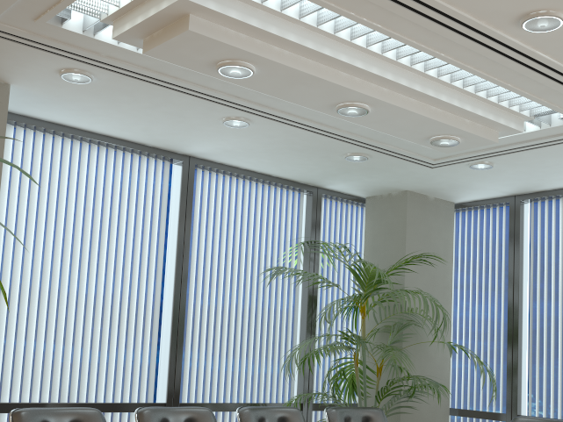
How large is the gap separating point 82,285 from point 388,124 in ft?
9.61

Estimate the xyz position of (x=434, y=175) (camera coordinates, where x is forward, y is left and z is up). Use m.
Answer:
(7.48, -1.47, 0.33)

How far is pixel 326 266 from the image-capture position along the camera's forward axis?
8.34 metres

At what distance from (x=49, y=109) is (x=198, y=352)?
2613 mm

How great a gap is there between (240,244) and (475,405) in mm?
3073

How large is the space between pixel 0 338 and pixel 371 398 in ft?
12.7

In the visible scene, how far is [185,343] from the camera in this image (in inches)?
278

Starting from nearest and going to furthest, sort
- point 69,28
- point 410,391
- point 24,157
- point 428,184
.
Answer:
point 69,28 < point 24,157 < point 410,391 < point 428,184

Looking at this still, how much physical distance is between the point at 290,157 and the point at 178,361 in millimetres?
2104

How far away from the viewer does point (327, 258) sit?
8407 mm

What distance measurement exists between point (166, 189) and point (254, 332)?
66.9 inches

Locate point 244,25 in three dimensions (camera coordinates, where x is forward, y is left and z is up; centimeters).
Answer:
(409, 19, 96)

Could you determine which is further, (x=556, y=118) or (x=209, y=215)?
(x=209, y=215)

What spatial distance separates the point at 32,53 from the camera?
4.92m

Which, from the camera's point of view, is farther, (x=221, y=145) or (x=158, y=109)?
(x=221, y=145)

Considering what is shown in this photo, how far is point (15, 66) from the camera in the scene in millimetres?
5147

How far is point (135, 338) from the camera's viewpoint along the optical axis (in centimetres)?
680

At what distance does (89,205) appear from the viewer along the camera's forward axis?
21.7ft

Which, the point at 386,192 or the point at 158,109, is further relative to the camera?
the point at 386,192

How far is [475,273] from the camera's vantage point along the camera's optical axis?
28.0 ft

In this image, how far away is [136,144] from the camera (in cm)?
686

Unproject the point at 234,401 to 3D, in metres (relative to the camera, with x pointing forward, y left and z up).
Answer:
(7.34, 0.46, -1.83)

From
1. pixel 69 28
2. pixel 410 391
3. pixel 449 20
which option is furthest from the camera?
pixel 410 391
